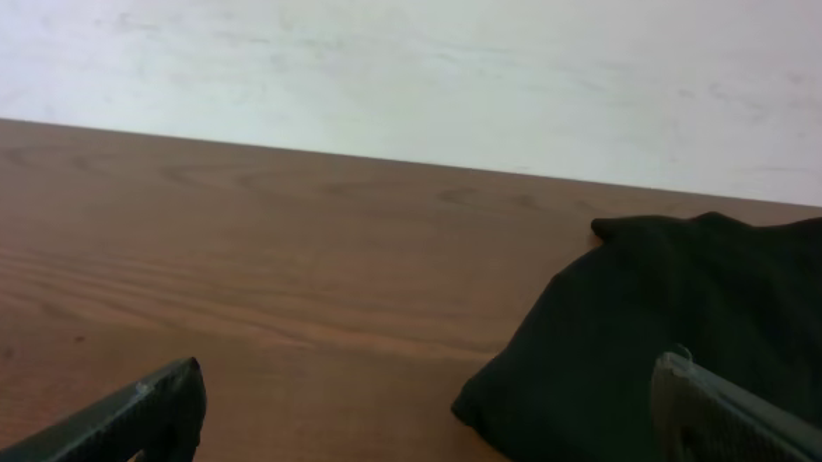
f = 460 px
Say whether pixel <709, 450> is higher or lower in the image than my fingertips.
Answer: lower
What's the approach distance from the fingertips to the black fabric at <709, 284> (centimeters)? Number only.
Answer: 27.9
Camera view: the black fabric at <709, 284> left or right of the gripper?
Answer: right
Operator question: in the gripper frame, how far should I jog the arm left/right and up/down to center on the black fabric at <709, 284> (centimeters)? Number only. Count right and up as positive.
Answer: (25.7, -14.5)
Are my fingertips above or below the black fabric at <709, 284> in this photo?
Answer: below
